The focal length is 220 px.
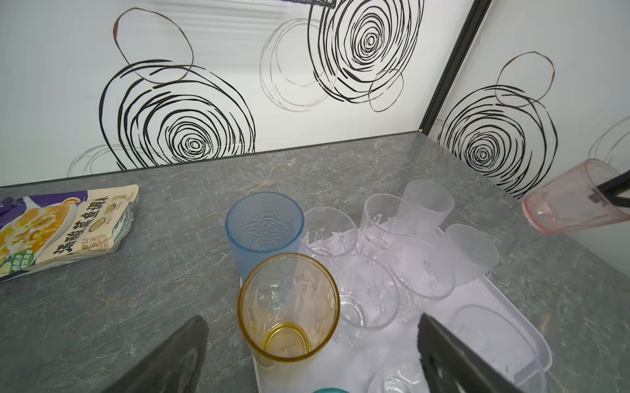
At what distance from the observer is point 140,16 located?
1.268ft

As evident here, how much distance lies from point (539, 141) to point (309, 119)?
0.58 m

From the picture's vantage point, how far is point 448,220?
48.0cm

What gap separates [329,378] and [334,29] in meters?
0.63

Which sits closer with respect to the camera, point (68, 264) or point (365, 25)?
point (68, 264)

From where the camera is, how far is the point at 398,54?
61.5 cm

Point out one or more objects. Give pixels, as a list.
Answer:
- blue glass [263,232]
- amber glass [290,306]

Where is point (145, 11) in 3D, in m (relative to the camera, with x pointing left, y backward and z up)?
(0.294, -0.386, 0.307)

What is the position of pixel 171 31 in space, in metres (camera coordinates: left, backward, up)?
(0.266, -0.414, 0.295)

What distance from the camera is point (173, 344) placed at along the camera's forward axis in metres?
0.07

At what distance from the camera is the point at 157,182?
1.521ft

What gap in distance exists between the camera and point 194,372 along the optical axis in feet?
0.28

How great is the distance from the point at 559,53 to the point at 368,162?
1.520 ft

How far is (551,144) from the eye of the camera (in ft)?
1.73

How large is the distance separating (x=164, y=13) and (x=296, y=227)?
17.62 inches

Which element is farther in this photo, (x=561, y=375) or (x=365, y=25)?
(x=365, y=25)

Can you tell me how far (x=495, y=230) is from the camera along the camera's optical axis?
47.3 cm
